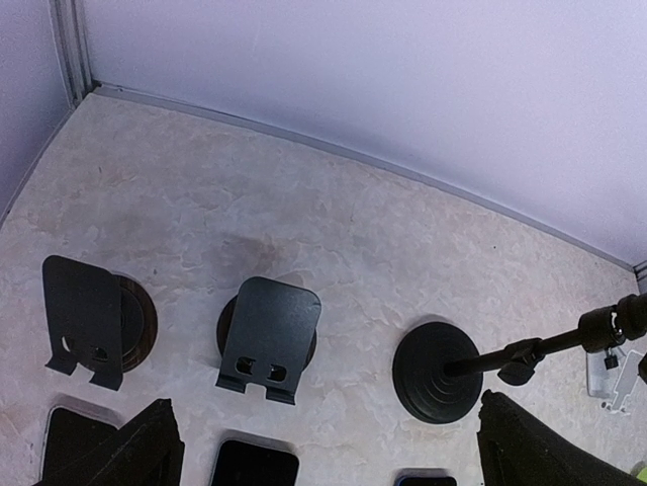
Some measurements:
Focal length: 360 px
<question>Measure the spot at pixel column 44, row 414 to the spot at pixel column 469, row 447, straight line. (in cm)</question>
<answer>They're about 42.7 cm apart.</answer>
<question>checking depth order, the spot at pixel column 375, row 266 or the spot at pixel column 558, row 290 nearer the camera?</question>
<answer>The spot at pixel column 375, row 266 is closest.</answer>
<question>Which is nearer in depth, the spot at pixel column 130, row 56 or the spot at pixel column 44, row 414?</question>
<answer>The spot at pixel column 44, row 414 is closer to the camera.</answer>
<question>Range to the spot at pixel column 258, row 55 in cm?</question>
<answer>Maybe 37.6 cm.</answer>
